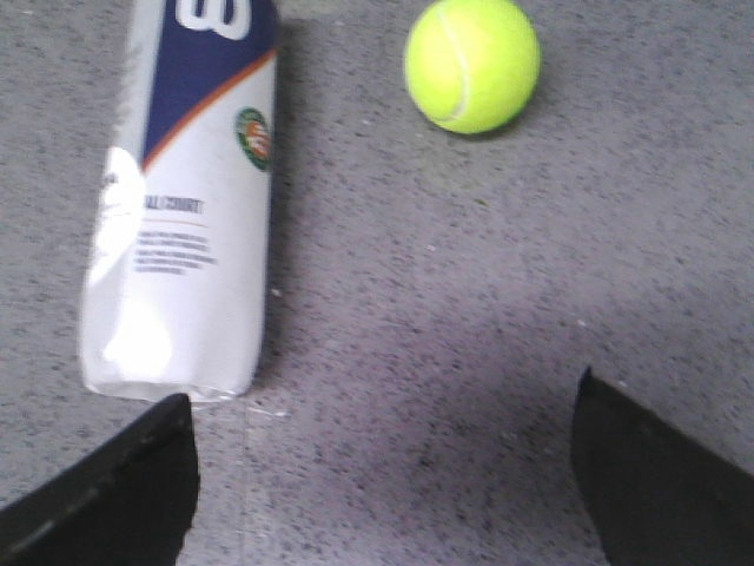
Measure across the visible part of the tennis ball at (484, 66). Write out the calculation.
Physical size ≈ 6.7 cm
Opposite edges: (404, 66), (538, 66)
Size in pixels = 538 - 404 = 134 px
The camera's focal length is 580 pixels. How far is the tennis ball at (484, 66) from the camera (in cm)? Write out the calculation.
Distance from the camera = focal length * physical size / size in pixels = 580 * 6.7 / 134 = 29.0 cm
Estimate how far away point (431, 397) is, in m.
0.273
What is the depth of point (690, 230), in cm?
29.2
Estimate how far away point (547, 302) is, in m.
0.284
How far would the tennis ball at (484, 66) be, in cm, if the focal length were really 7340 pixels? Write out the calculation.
Distance from the camera = focal length * physical size / size in pixels = 7340 * 6.7 / 134 = 367.0 cm
